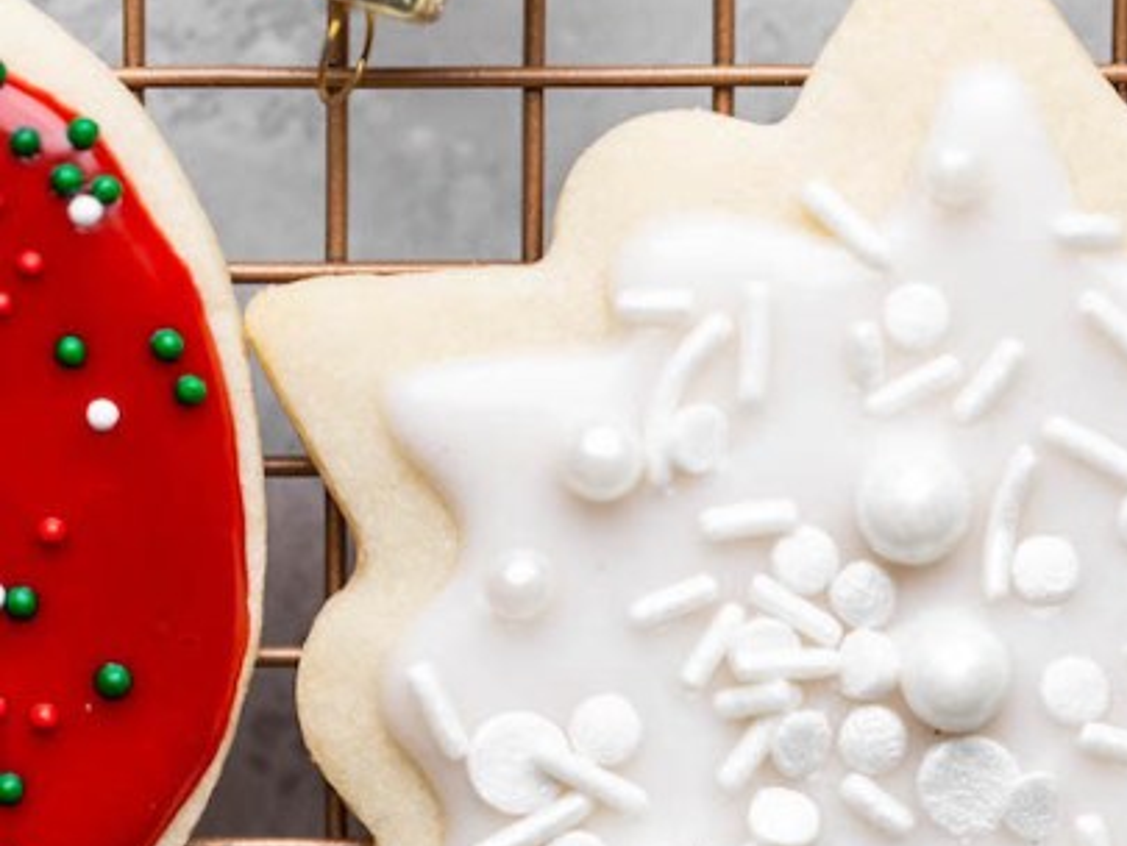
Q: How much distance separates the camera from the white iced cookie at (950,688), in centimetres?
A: Roughly 27.1 cm from the viewpoint.
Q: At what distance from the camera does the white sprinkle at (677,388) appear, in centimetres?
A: 27.2 cm from the camera.
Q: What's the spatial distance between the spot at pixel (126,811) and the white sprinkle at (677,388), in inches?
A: Close to 1.7 in.
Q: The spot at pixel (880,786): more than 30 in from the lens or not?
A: No
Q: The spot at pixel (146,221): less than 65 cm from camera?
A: Yes
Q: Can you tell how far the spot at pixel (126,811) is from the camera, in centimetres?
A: The spot at pixel (126,811) sits about 27.4 cm away.
